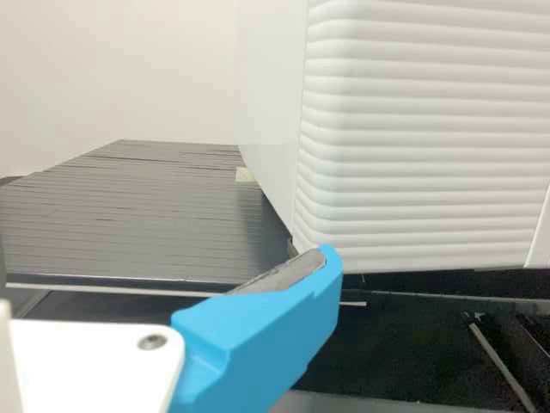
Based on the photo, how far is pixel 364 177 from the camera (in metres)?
0.234

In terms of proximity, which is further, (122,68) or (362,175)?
(122,68)

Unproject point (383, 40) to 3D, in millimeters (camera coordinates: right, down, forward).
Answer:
(58, -89, 209)

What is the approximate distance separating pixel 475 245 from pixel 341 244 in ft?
0.281

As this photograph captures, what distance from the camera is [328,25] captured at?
213 mm

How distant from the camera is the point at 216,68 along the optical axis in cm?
85.4

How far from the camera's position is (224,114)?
0.883 m

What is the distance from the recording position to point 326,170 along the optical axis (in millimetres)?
230

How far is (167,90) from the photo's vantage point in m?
0.872

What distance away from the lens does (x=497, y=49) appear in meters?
0.212

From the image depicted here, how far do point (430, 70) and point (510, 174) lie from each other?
0.275 ft

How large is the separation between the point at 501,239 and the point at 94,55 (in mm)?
885

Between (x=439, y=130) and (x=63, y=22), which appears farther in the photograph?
(x=63, y=22)

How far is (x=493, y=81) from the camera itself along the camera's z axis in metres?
0.219

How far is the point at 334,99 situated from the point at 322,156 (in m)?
0.033

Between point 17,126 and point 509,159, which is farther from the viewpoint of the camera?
point 17,126

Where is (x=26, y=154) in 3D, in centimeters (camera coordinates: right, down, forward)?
(-58.9, -12.3, 92.4)

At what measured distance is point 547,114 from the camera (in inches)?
9.02

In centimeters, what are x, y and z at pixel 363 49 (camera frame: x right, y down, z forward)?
(4.8, -8.5, 21.1)

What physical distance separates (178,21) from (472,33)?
75.5 centimetres

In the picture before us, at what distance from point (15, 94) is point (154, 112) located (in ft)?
1.033
